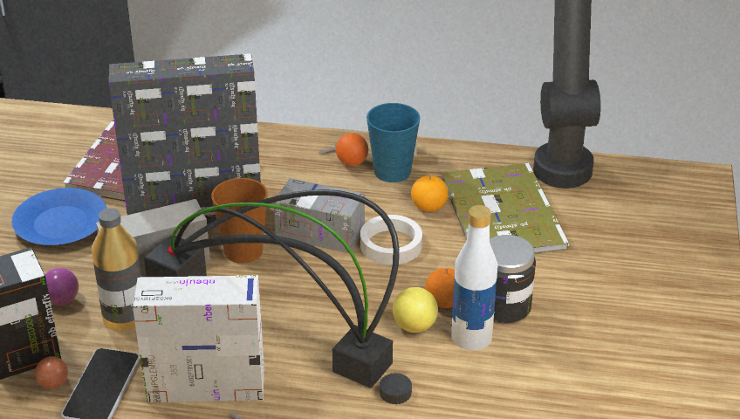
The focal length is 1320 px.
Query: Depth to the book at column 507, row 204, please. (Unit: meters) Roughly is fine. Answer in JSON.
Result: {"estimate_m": 2.2}
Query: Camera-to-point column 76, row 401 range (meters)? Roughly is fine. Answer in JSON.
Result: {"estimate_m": 1.8}
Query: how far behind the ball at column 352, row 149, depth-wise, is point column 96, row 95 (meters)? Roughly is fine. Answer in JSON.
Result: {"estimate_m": 1.7}
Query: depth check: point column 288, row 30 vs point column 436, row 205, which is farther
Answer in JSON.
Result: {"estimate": "point column 288, row 30"}
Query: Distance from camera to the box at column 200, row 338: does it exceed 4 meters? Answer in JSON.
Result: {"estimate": false}
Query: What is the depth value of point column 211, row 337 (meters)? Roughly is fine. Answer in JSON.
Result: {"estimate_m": 1.8}
